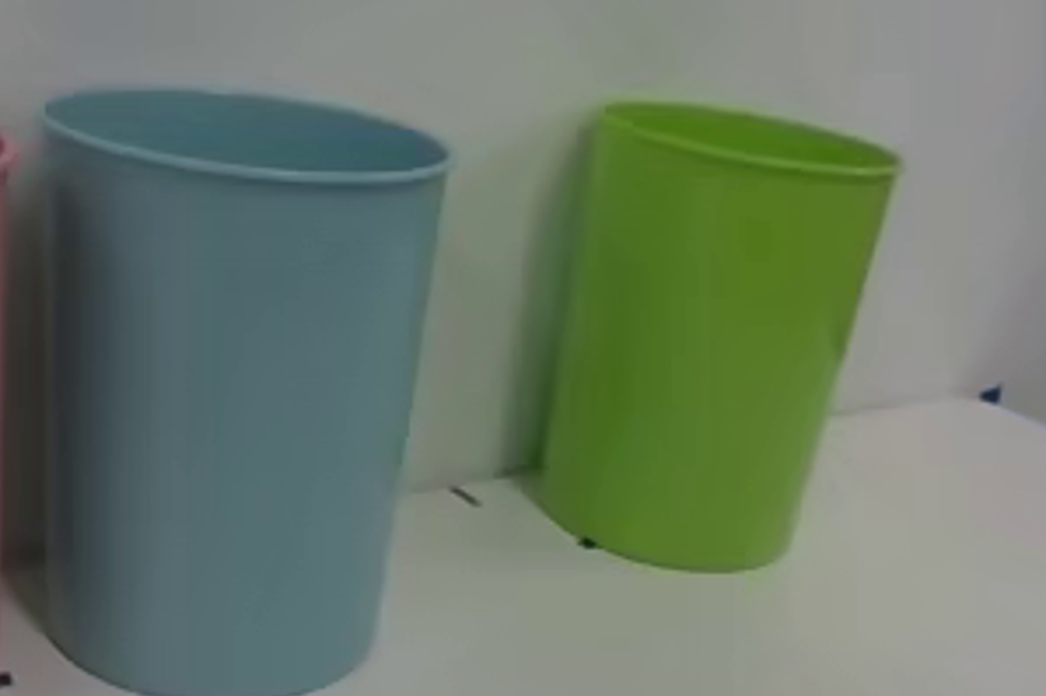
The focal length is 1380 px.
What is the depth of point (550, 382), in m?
0.820
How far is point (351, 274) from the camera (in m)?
0.505
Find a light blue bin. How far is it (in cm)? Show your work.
Location: (236, 337)
Endpoints: (54, 396), (411, 396)
Apparent span = 411 - 54 = 357 px
Actual span ≈ 14.2 cm
Depth = focal length · actual span / apparent span = 1380 · 14.2 / 357 = 54.9 cm
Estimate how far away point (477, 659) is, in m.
0.631
